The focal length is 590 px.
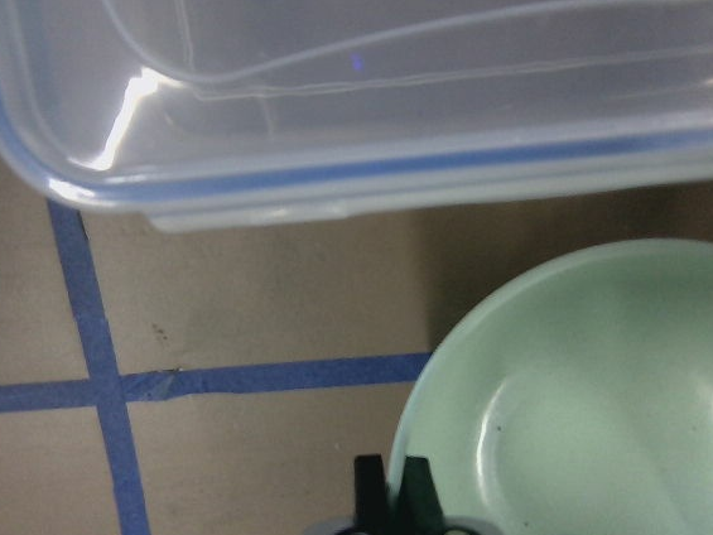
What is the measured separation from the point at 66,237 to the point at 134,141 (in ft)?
0.12

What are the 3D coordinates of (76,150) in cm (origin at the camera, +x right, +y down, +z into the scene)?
(-4.6, -1.9, 9.7)

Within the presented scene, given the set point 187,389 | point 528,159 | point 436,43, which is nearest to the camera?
point 528,159

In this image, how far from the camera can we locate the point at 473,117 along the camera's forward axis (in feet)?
0.56

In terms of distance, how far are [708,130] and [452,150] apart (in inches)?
1.64

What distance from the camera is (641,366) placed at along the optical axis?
0.18m

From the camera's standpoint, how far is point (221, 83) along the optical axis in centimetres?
16.7

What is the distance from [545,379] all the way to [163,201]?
12.9cm

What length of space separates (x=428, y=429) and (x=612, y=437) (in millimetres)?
62

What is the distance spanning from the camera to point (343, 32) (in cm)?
16.4

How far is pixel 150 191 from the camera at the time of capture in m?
0.10

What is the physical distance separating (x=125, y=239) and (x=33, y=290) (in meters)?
0.04

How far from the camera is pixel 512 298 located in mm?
167

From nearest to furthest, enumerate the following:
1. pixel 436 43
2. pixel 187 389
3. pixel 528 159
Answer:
pixel 528 159, pixel 436 43, pixel 187 389

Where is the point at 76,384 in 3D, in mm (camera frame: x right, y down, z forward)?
(-92, 38, 191)

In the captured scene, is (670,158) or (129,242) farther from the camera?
(129,242)

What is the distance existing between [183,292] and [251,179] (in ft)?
0.32

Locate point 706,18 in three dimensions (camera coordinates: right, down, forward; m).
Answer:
(0.096, -0.069, 0.164)

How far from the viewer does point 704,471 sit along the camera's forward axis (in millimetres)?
177

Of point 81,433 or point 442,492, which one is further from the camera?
point 81,433

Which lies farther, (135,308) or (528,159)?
(135,308)

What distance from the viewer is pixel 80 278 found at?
0.596 feet

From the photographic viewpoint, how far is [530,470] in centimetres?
18.3
